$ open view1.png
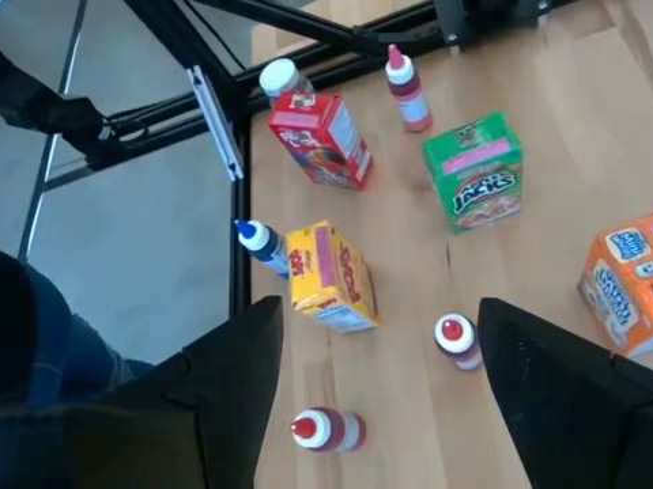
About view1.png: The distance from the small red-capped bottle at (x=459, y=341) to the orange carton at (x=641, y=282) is 0.123 metres.
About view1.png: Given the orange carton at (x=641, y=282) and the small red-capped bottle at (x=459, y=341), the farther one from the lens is the small red-capped bottle.
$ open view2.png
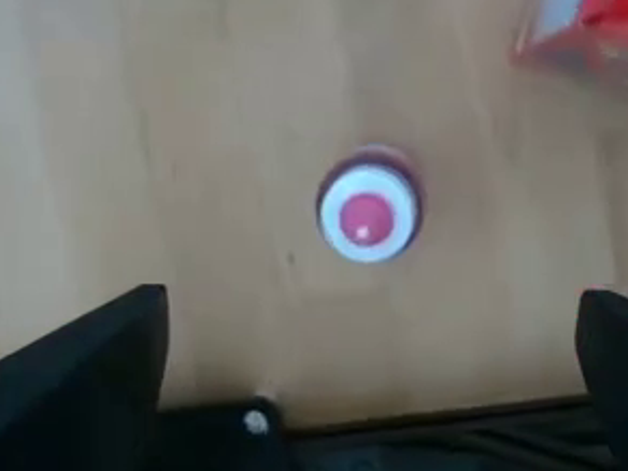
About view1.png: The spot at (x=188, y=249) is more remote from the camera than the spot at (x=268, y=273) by 1.219 metres.
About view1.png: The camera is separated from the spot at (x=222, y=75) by 0.590 metres.
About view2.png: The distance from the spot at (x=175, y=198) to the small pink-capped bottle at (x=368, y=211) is 0.136 metres.
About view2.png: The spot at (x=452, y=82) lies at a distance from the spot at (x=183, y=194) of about 0.125 metres.
